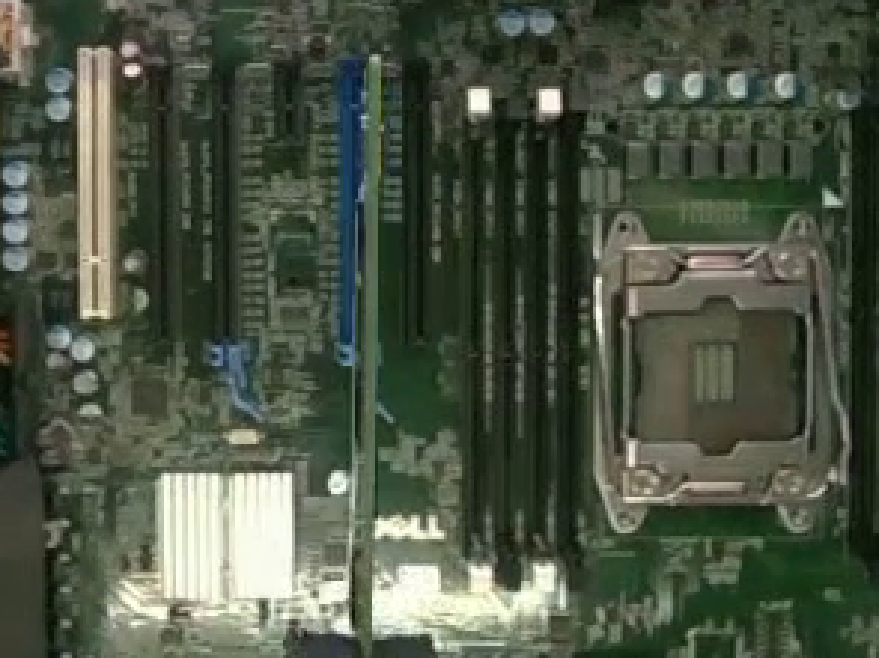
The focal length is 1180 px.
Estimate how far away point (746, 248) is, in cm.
37.8
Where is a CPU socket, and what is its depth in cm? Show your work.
Pixel: (713, 334)
Edge pixels: (721, 242), (721, 504)
Apparent size = 504 - 242 = 262 px
True size: about 8.5 cm
Distance = focal length * true size / apparent size = 1180 * 8.5 / 262 = 38.3 cm
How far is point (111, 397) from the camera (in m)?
0.389
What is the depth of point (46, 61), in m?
0.388
